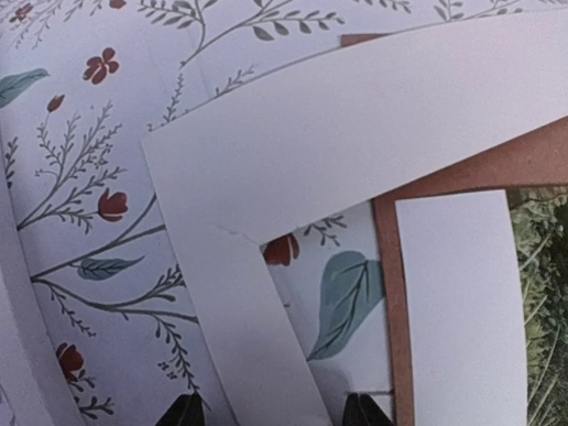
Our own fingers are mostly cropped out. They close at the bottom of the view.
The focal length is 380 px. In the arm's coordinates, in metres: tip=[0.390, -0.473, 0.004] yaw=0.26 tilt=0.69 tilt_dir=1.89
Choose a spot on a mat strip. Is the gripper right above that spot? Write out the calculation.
Mat strip: at (254, 327)
Spot straight below the gripper: (274, 410)
Gap right in the image ≈ -0.006 m
Gap up in the image ≈ 0.023 m
Image right, in the arm's axes = (cos(yaw), sin(yaw)) = (cos(0.26), sin(0.26)) = (0.966, 0.257)
Image up, in the arm's axes = (-sin(yaw), cos(yaw)) = (-0.257, 0.966)
Move = gap right × image right + gap up × image up = -0.006 × (0.966, 0.257) + 0.023 × (-0.257, 0.966) = (-0.012, 0.021) m
Goal = tip + move = (0.390, -0.473) + (-0.012, 0.021) = (0.378, -0.452) m
Length of the move = √((-0.012)² + 0.021²) = 0.024 m
Lined up (within 0.02 m)? 0.024 ≥ 0.02, so no
